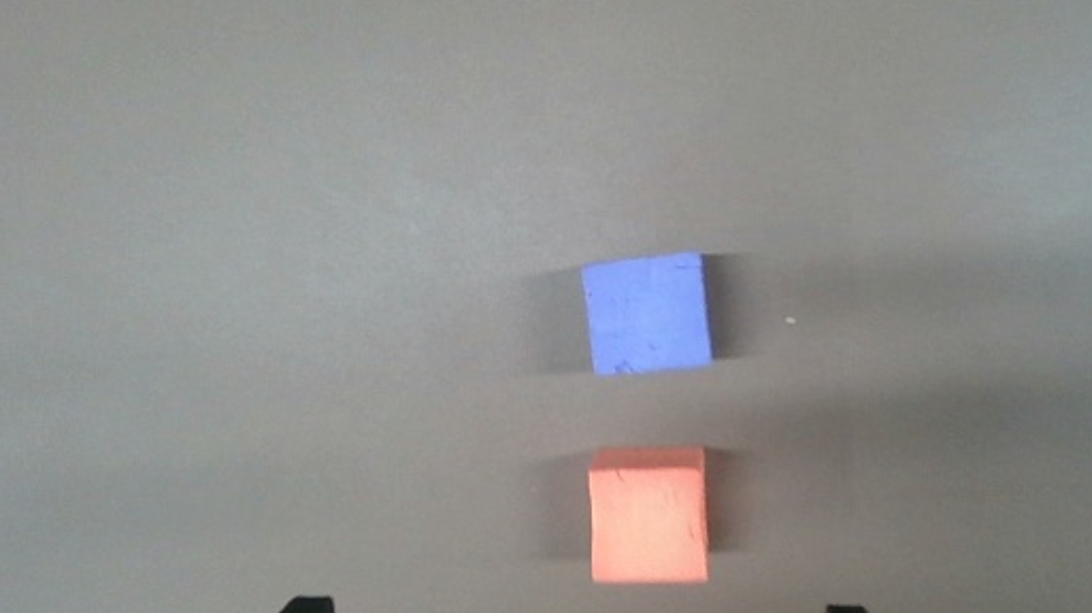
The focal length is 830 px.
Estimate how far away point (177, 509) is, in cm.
51.9
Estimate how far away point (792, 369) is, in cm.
48.2
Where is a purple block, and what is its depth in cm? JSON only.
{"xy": [648, 303], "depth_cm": 42.5}
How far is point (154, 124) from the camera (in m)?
0.493
